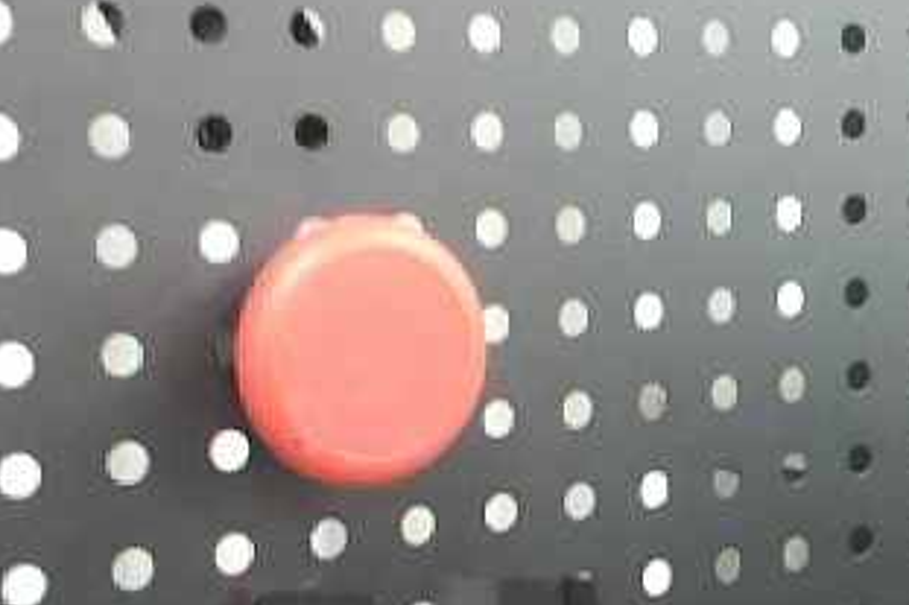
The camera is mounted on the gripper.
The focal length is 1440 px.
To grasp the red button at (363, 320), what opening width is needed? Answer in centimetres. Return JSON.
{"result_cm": 3.7}
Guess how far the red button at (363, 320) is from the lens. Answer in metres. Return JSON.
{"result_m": 0.212}
